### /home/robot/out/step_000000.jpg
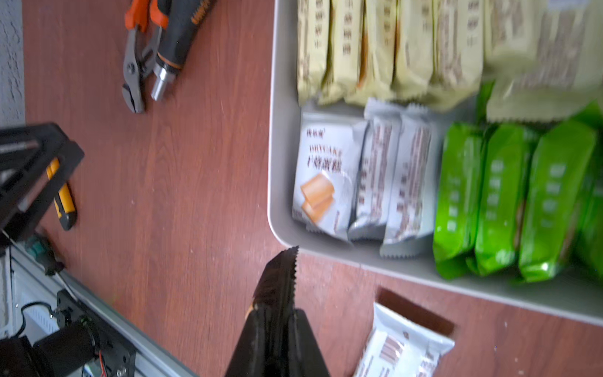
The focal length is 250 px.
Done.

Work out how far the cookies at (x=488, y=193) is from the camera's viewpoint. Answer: 13.8 cm from the camera.
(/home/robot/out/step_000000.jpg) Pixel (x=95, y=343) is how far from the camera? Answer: The camera is 35.6 cm from pixel (x=95, y=343).
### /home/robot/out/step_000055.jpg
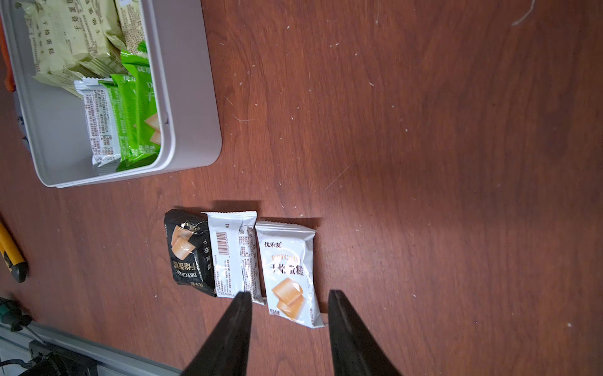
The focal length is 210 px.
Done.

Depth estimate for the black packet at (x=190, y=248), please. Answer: Depth: 19.8 cm.
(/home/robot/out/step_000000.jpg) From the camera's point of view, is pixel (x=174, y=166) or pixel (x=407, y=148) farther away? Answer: Pixel (x=174, y=166) sits farther back.
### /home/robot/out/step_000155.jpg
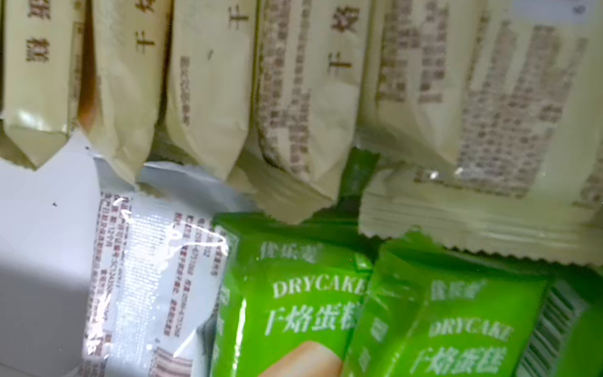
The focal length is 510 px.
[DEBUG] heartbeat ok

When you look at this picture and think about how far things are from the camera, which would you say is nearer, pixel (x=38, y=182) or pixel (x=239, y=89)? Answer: The closer one is pixel (x=239, y=89).
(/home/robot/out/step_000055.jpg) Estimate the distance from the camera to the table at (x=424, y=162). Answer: I'd say 14.0 cm.
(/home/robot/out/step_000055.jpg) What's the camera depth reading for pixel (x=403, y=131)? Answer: The camera is 14.2 cm from pixel (x=403, y=131).
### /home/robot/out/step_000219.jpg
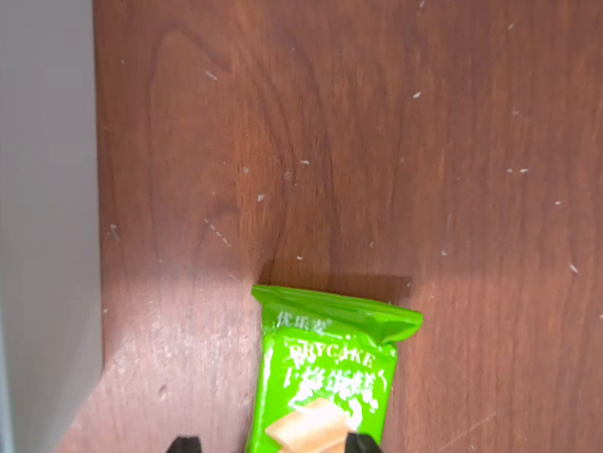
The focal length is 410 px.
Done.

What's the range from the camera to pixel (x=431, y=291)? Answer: About 13.9 cm.
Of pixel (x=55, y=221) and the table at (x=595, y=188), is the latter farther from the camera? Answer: Yes
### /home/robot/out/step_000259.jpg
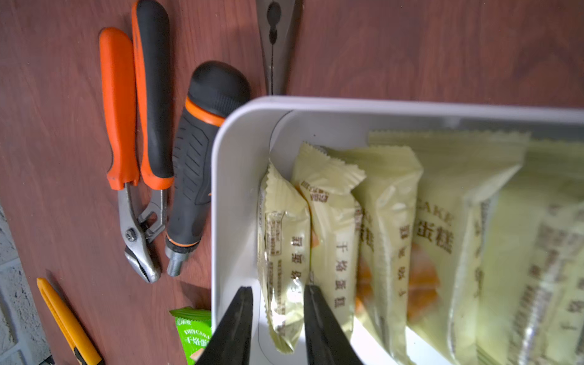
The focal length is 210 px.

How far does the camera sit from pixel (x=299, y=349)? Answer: 15.3 cm from the camera.
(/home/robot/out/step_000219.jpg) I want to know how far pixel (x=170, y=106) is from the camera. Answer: Pixel (x=170, y=106) sits about 12.0 cm away.
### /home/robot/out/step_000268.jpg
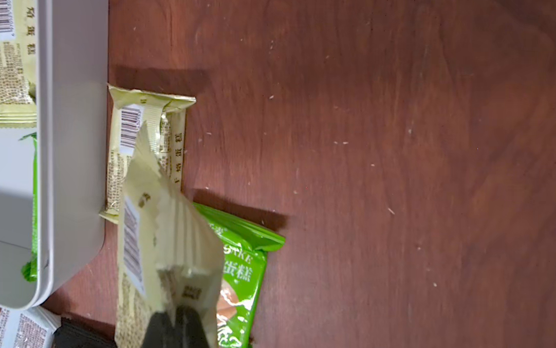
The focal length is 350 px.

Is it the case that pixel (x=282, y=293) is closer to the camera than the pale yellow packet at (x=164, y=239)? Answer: No
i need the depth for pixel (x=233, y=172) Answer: It's roughly 19.2 cm from the lens.
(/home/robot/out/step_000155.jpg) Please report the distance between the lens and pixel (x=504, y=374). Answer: Roughly 14.2 cm from the viewpoint.
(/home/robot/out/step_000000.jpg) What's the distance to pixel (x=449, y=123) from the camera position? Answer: Roughly 15.5 cm from the viewpoint.
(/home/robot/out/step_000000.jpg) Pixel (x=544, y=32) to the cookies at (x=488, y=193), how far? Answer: Around 7.4 cm.
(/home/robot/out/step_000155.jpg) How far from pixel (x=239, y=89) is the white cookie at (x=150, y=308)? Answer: roughly 7.8 cm
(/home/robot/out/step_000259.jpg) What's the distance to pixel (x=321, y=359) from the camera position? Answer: Looks like 6.6 cm.
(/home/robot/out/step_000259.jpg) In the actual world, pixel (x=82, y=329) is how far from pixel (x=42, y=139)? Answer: My estimate is 24.6 cm.
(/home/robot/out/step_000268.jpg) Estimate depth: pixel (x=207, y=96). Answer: Maybe 18.4 cm.
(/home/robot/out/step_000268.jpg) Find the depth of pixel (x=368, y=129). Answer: Estimated at 18.4 cm.
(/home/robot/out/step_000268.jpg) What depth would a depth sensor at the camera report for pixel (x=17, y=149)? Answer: Depth: 19.5 cm.
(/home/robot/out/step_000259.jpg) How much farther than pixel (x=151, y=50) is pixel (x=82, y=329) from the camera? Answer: Just about 15.0 cm.
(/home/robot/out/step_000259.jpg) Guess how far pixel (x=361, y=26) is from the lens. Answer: Estimated at 10.1 cm.
